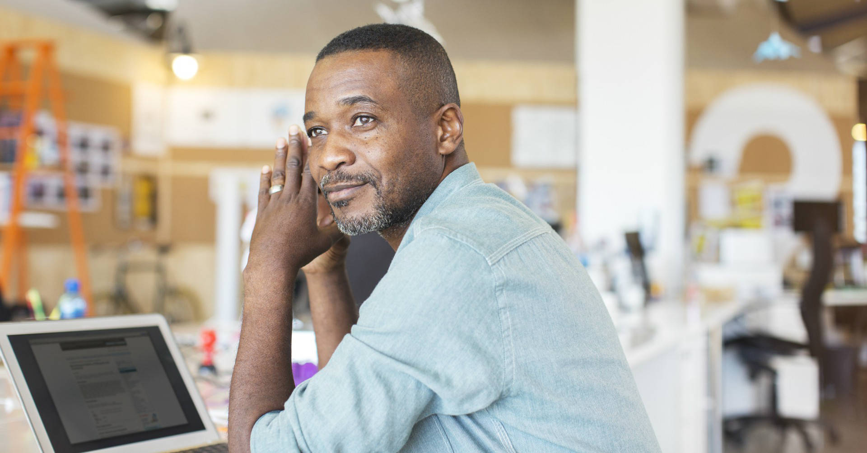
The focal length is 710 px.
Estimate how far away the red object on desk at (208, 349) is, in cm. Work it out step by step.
Edges: (208, 328), (208, 366)
Real size ≈ 9.4 cm
Apparent size = 366 - 328 = 38 px
Distance = focal length * real size / apparent size = 710 * 9.4 / 38 = 175.6 cm
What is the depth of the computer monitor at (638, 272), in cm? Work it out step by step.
Edges: (628, 231), (648, 302)
Real size ≈ 38.4 cm
Apparent size = sqrt((648 - 628)^2 + (302 - 231)^2) = 74 px
Distance = focal length * real size / apparent size = 710 * 38.4 / 74 = 368.4 cm
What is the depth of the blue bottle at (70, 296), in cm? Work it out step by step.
Edges: (72, 277), (72, 318)
Real size ≈ 11.1 cm
Apparent size = 318 - 277 = 41 px
Distance = focal length * real size / apparent size = 710 * 11.1 / 41 = 192.2 cm
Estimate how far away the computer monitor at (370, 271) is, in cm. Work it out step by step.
Edges: (361, 234), (361, 304)
Real size ≈ 16.1 cm
Apparent size = 304 - 234 = 70 px
Distance = focal length * real size / apparent size = 710 * 16.1 / 70 = 163.3 cm
